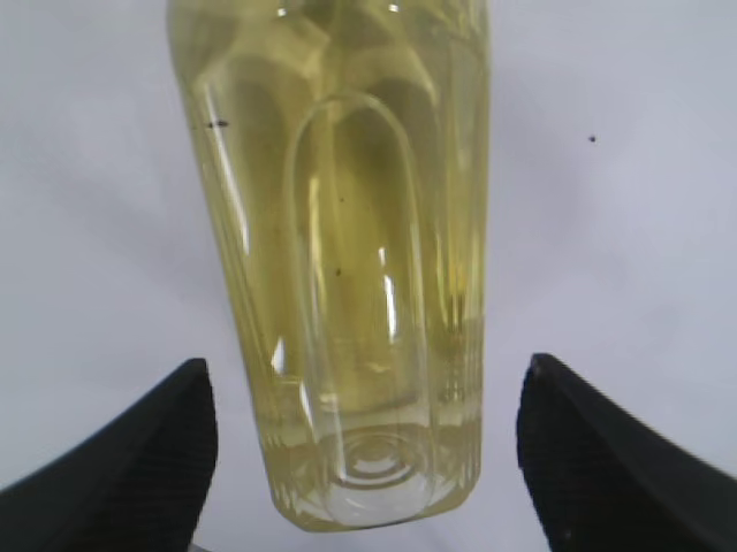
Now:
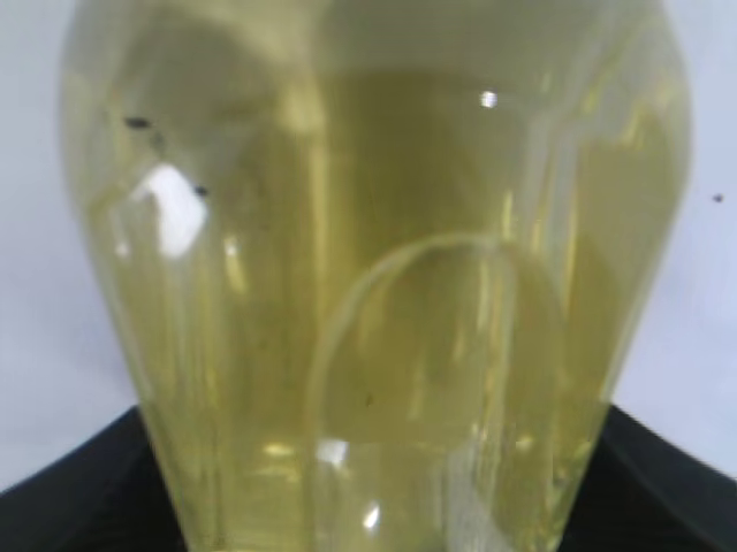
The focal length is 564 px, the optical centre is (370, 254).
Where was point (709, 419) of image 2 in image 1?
[629, 334]
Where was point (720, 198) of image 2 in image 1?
[593, 139]
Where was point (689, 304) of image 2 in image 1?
[588, 226]
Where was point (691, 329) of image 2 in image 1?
[594, 249]
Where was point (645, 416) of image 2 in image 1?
[573, 331]
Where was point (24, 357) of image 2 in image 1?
[90, 274]
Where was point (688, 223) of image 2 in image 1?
[572, 157]
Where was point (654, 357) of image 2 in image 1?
[570, 274]
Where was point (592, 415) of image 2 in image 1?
on the gripper
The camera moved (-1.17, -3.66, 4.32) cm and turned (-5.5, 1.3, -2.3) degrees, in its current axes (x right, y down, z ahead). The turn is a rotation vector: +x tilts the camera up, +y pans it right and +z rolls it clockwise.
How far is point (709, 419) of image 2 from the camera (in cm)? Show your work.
Same point in image 1: (629, 334)
Lens distortion: small
Corrected for the turn = (629, 334) rotated by (5.5, -1.3, 2.3) degrees = (609, 289)
Parallax in y = 289 - 419 = -130 px
Pixels from centre = 289 - 254 = 35 px
Depth = (focal length × move down - pixels from centre × move ahead) / parallax = (564 × (-3.66) - 35 × 4.32) / (-130) = (-2064.24 - 151.2) / (-130) = -2215.44 / (-130) = 17.0 cm
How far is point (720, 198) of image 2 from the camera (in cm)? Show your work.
Same point in image 1: (593, 139)
Lens distortion: small
Corrected for the turn = (593, 139) rotated by (5.5, -1.3, 2.3) degrees = (589, 92)
Parallax in x = 589 - 720 = -131 px
Pixels from centre = 589 - 370 = 219 px
Depth = (focal length × move right - pixels from centre × move ahead) / parallax = (564 × (-1.17) - 219 × 4.32) / (-131) = (-659.88 - 946.08) / (-131) = -1605.96 / (-131) = 12.3 cm
